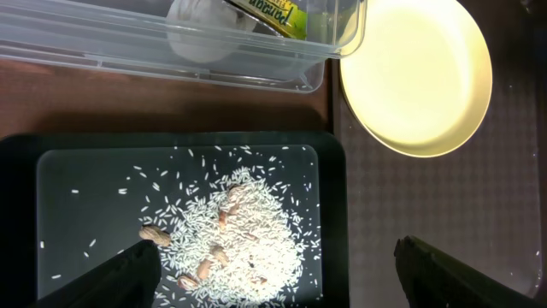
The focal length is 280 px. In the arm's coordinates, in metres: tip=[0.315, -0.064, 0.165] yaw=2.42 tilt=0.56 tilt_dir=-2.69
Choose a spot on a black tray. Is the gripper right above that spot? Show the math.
Black tray: pixel (329, 215)
Where the gripper would land: (230, 201)
Gap right in the image ~ 0.097 m
Gap up in the image ~ -0.015 m
Image right, in the arm's axes = (cos(yaw), sin(yaw)) = (cos(2.42), sin(2.42)) = (-0.751, 0.661)
Image up, in the arm's axes = (-sin(yaw), cos(yaw)) = (-0.661, -0.751)
Move = gap right * image right + gap up * image up = 0.097 * (-0.751, 0.661) + (-0.015) * (-0.661, -0.751) = (-0.063, 0.075) m
Target = tip + move = (0.315, -0.064) + (-0.063, 0.075) = (0.252, 0.011) m
Distance to move = sqrt((-0.063)**2 + 0.075**2) = 0.098 m
Lined up (within 0.02 m)? 0.098 >= 0.02, so no
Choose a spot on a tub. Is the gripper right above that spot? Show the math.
Tub: pixel (129, 51)
Where the gripper would land: (230, 201)
Gap right in the image ~ -0.085 m
Gap up in the image ~ 0.122 m
Image right, in the arm's axes = (cos(yaw), sin(yaw)) = (cos(2.42), sin(2.42)) = (-0.751, 0.661)
Image up, in the arm's axes = (-sin(yaw), cos(yaw)) = (-0.661, -0.751)
Move = gap right * image right + gap up * image up = -0.085 * (-0.751, 0.661) + 0.122 * (-0.661, -0.751) = (-0.017, -0.148) m
Target = tip + move = (0.315, -0.064) + (-0.017, -0.148) = (0.298, -0.212) m
Distance to move = sqrt((-0.017)**2 + (-0.148)**2) = 0.149 m
Lined up (within 0.02 m)? 0.149 >= 0.02, so no
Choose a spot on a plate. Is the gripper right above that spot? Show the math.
Plate: pixel (419, 78)
Where the gripper would land: (230, 201)
Gap right in the image ~ 0.208 m
Gap up in the image ~ 0.135 m
Image right, in the arm's axes = (cos(yaw), sin(yaw)) = (cos(2.42), sin(2.42)) = (-0.751, 0.661)
Image up, in the arm's axes = (-sin(yaw), cos(yaw)) = (-0.661, -0.751)
Move = gap right * image right + gap up * image up = 0.208 * (-0.751, 0.661) + 0.135 * (-0.661, -0.751) = (-0.245, 0.036) m
Target = tip + move = (0.315, -0.064) + (-0.245, 0.036) = (0.070, -0.028) m
Distance to move = sqrt((-0.245)**2 + 0.036**2) = 0.248 m
Lined up (within 0.02 m)? 0.248 >= 0.02, so no
